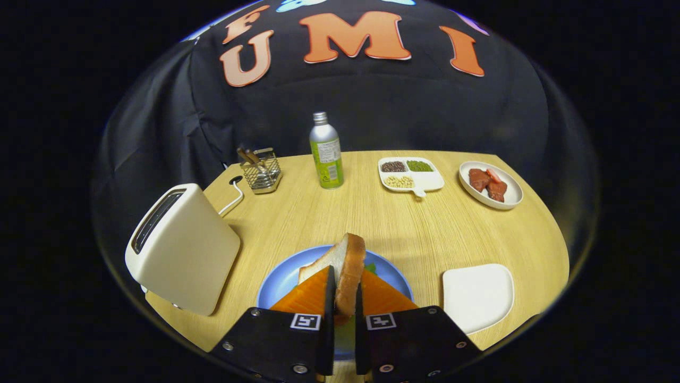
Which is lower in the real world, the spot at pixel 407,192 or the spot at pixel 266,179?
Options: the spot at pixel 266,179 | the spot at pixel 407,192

the spot at pixel 407,192

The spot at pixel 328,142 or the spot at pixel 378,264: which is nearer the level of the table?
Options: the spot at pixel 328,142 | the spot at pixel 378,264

the spot at pixel 378,264

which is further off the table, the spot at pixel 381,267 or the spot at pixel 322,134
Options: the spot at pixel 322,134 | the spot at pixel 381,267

the spot at pixel 322,134

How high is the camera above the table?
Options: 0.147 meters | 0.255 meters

0.255 meters

